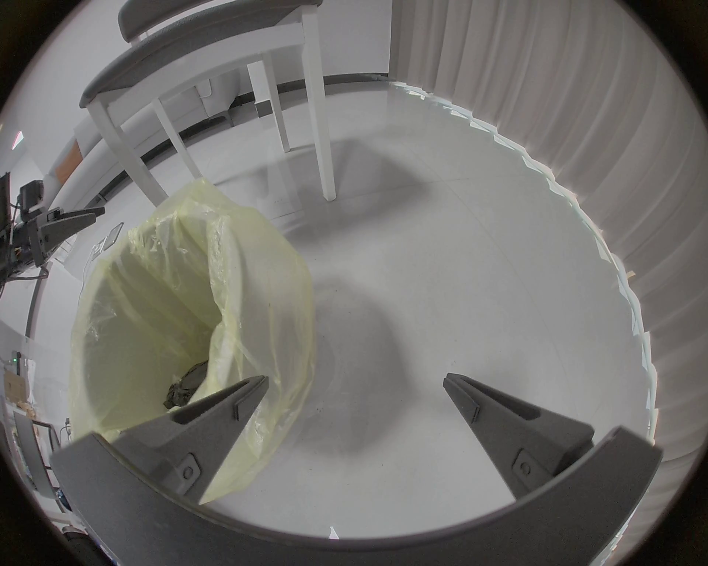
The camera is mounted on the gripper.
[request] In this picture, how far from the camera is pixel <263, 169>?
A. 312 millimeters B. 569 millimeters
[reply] B
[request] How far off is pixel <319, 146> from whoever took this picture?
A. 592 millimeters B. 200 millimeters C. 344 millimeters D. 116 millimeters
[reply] C
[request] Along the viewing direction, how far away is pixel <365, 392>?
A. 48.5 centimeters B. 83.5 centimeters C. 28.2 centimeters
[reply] C
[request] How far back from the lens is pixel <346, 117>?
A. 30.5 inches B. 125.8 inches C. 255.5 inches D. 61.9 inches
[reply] A
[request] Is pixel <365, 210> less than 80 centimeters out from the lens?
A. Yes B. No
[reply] A
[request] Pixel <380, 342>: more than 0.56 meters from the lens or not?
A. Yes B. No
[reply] B
